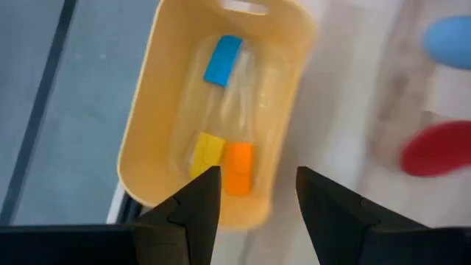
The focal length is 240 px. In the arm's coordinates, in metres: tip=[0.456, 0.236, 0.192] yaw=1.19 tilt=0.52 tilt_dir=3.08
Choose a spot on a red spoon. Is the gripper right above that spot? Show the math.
Red spoon: pixel (436, 154)
Where the gripper would land: (273, 171)
Error right in the picture ≈ 0.155 m
Error up in the picture ≈ 0.016 m
Picture right, in the arm's axes = (cos(yaw), sin(yaw)) = (cos(1.19), sin(1.19)) = (0.372, 0.928)
Picture up, in the arm's axes = (-sin(yaw), cos(yaw)) = (-0.928, 0.372)
Move = error right · picture right + error up · picture up = 0.155 · (0.372, 0.928) + 0.016 · (-0.928, 0.372) = (0.043, 0.150) m
Goal = tip + move = (0.456, 0.236) + (0.043, 0.150) = (0.499, 0.386) m
Distance to move = √(0.043² + 0.150²) = 0.156 m
Lined up (within 0.02 m)? 0.156 ≥ 0.02, so no
